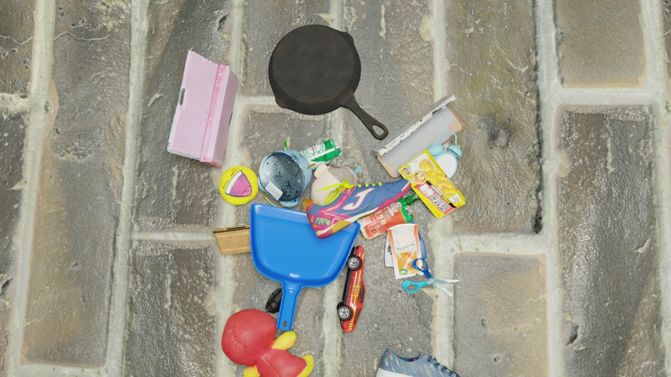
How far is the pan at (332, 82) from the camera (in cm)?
114.8
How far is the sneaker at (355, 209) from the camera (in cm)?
102.4
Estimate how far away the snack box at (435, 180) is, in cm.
107.6
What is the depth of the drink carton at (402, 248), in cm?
108.6
